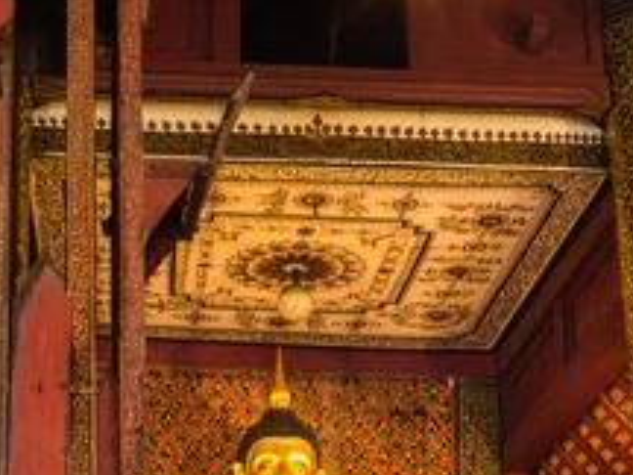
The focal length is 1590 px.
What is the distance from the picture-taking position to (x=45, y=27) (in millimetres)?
3856

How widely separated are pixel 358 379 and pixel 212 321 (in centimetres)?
104

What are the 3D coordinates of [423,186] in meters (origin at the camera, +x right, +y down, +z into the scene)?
(0.53, -0.25, 7.97)

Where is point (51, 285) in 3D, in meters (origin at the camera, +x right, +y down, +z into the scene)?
(-0.49, 0.09, 2.90)

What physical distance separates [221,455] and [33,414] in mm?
7198

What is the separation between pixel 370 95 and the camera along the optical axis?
7.30m

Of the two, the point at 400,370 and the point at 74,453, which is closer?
the point at 74,453

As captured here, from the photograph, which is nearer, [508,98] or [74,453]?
[74,453]

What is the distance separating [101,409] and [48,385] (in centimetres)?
27

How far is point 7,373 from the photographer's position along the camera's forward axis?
2778mm

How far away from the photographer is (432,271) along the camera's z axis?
30.1 feet

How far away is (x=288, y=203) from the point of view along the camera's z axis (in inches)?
325

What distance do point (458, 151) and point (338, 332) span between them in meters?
2.83

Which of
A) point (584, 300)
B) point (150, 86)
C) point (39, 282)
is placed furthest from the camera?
point (584, 300)

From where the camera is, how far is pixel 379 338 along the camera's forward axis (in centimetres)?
1022

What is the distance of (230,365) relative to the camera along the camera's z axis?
1017 cm

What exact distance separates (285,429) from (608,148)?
2806mm

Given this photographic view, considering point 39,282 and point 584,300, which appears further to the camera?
point 584,300

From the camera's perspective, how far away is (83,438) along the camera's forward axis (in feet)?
9.65

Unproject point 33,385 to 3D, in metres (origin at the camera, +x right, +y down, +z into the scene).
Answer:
(-0.50, 0.26, 2.81)

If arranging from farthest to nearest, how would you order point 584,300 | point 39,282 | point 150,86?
point 584,300, point 150,86, point 39,282

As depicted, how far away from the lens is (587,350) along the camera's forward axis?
845cm

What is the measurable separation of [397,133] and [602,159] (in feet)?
3.26
